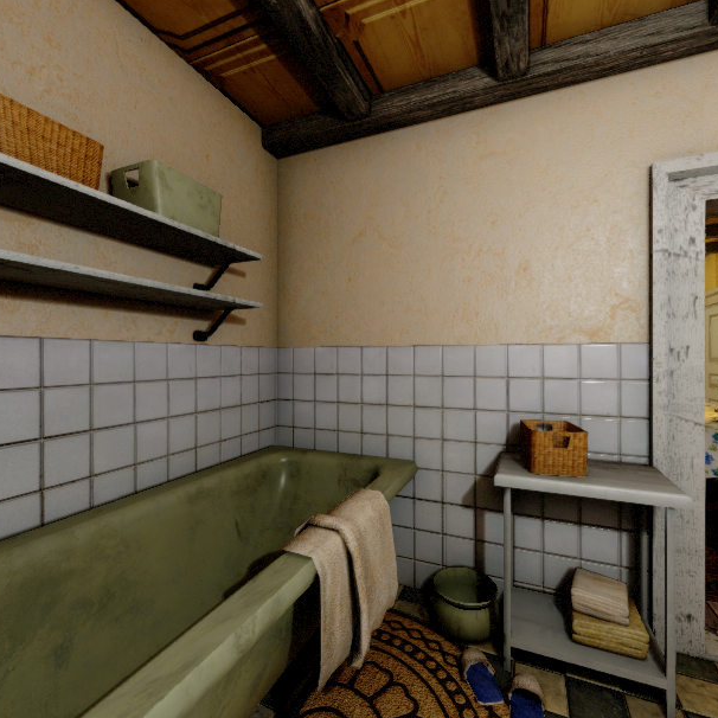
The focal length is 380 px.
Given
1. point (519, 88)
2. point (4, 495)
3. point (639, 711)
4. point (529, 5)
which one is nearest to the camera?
point (4, 495)

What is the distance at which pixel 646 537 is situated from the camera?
5.85 ft

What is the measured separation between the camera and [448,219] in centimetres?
221

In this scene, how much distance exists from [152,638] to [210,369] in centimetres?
122

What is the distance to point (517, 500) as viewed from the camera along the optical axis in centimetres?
206

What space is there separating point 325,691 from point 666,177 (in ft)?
8.98

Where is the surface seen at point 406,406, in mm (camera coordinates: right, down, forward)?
(296, 293, 2312)

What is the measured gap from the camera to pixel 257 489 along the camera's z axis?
2.27 metres

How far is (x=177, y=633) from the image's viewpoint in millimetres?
1611

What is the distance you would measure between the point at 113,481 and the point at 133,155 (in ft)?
4.72

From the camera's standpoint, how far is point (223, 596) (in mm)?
1855

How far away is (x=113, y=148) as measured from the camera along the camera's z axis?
1.63 m

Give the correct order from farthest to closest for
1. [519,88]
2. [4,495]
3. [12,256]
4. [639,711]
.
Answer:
1. [519,88]
2. [639,711]
3. [4,495]
4. [12,256]

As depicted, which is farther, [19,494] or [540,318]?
[540,318]

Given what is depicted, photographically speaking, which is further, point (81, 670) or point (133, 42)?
point (133, 42)

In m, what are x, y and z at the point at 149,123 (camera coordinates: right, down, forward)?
(-0.98, -1.10, 1.79)

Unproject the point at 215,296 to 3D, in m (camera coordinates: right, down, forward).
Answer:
(-0.64, -0.28, 1.69)

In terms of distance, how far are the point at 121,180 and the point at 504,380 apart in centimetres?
203

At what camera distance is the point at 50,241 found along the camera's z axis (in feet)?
4.66

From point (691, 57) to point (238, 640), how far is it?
288 centimetres

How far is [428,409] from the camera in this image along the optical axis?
7.41 feet

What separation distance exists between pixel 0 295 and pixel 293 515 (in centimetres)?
172

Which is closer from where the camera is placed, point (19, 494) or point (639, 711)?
point (19, 494)
